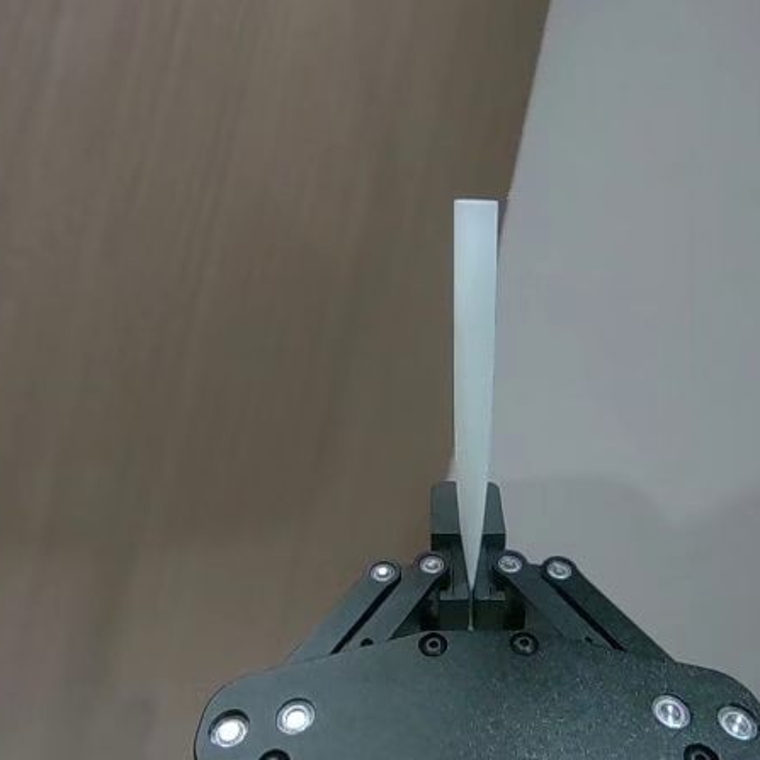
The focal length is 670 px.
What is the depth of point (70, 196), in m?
0.32
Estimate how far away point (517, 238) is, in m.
0.70
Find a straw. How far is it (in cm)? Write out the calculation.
Position in the image: (475, 371)
Edges: (473, 589), (477, 199)
Size in the image = sqrt((477 - 473)^2 + (589 - 199)^2) = 390 px
Actual size ≈ 8.8 cm
Distance = focal length * actual size / size in the image = 670 * 8.8 / 390 = 15.1 cm
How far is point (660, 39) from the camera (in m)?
0.62
